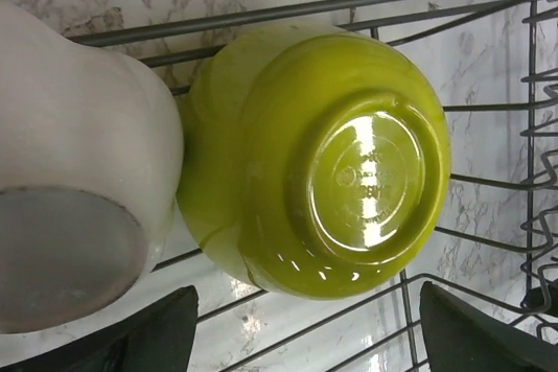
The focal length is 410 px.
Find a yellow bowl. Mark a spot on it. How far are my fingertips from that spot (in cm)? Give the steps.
Where the fingertips would meet: at (307, 296), depth: about 14.9 cm
Yellow bowl: at (311, 195), depth: about 11.9 cm
Ahead = object depth - fingertip depth = 11.9 - 14.9 = -3.0 cm
Right of the fingertips: about 0.2 cm
Down from the fingertips: about -3.3 cm
Straight-line distance = sqrt(ahead^2 + right^2 + down^2) = sqrt((-3.0)^2 + 0.2^2 + (-3.3)^2) = 4.5 cm
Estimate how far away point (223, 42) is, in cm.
17.2
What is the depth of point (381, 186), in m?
0.132
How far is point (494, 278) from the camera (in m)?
0.305
